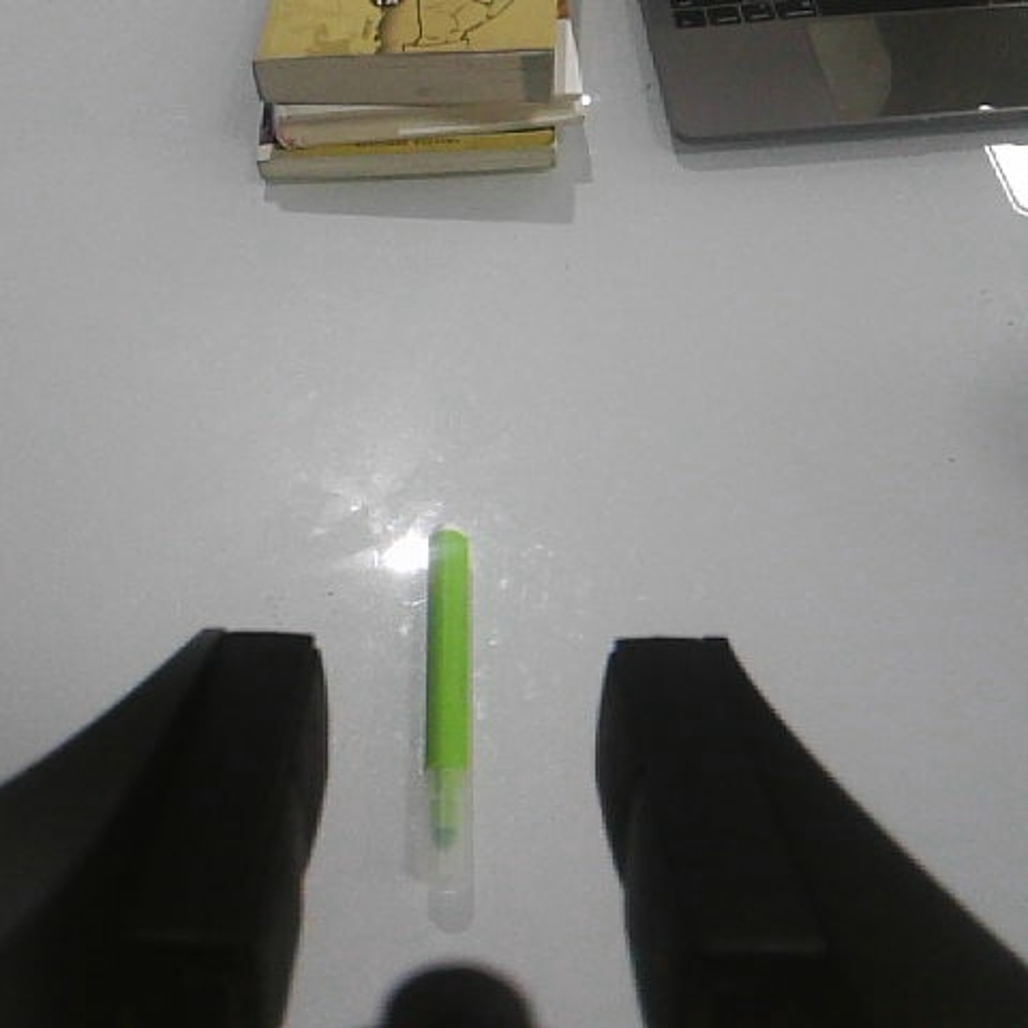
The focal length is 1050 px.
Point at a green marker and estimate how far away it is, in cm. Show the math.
Pixel: (450, 566)
Endpoints: (447, 527), (447, 889)
Span in pixels = 889 - 527 = 362 px
Actual span ≈ 13.0 cm
Distance = focal length · actual span / span in pixels = 1050 · 13.0 / 362 = 37.7 cm
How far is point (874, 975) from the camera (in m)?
0.067
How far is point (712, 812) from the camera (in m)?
0.085
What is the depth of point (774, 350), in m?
0.470
